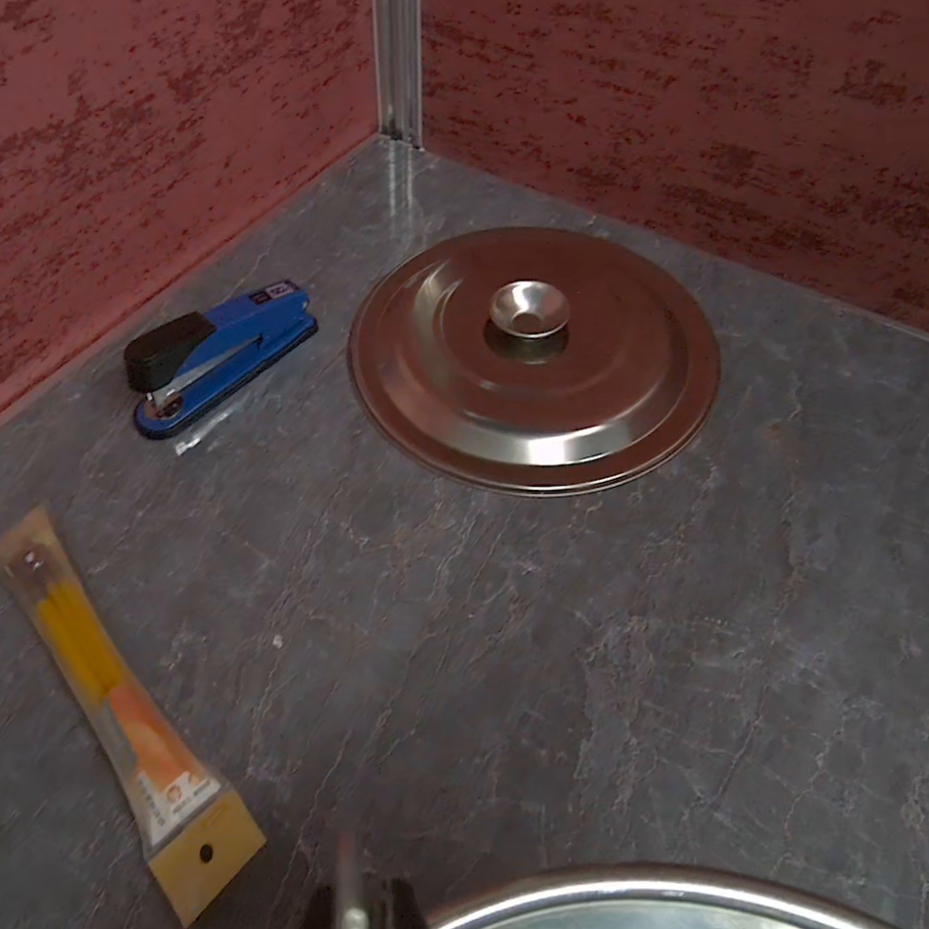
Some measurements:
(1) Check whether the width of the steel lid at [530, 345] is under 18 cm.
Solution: no
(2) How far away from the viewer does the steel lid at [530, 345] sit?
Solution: 47.8 cm
